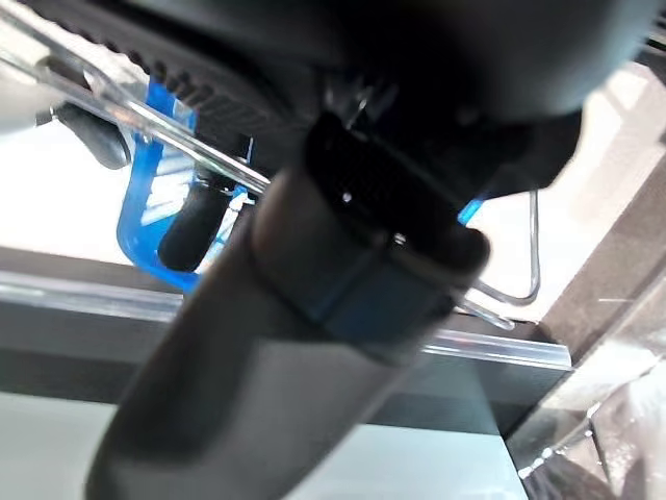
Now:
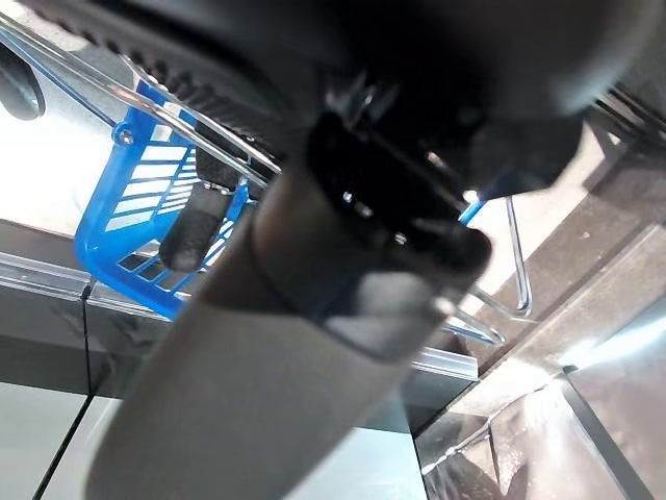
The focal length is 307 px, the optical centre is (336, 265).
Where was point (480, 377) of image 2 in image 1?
[574, 366]
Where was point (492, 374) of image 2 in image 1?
[588, 361]
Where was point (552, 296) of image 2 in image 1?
[646, 265]
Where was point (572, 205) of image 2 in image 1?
[653, 164]
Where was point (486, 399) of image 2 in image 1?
[583, 390]
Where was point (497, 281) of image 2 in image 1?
[578, 259]
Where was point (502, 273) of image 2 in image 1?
[582, 250]
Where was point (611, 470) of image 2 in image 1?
out of view
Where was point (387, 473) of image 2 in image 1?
[482, 478]
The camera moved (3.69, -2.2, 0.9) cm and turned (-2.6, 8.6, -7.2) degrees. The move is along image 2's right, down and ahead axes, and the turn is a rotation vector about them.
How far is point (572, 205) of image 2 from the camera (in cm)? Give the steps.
Same point in image 1: (653, 164)
Lens distortion: too large to triangulate
Estimated depth ≈ 57.6 cm
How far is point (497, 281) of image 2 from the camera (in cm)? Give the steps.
Same point in image 1: (578, 259)
Lens distortion: small
Without the rotation = (578, 259) rotated by (2.6, -8.6, 7.2) degrees = (511, 271)
Shift in x = 511 - 497 = 14 px
Pixels from centre = 511 - 336 = 175 px
Depth = (focal length × move right - pixels from centre × move ahead) / shift = (307 × 3.69 - 175 × 0.9) / 14 = (1132.83 - 157.5) / 14 = 975.33 / 14 = 69.7 cm
